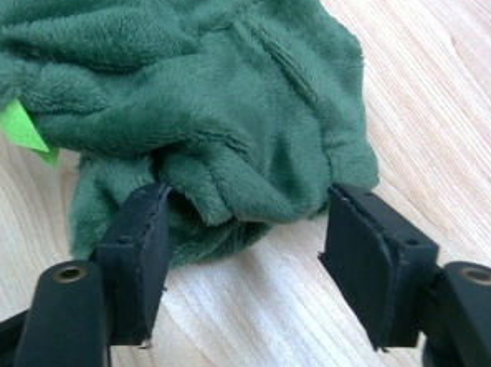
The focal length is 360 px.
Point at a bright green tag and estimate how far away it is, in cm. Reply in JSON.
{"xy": [20, 129], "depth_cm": 10.1}
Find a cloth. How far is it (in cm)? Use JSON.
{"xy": [199, 95], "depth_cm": 10.2}
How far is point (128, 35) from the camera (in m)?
0.106
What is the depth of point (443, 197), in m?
0.173
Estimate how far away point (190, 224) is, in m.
0.116
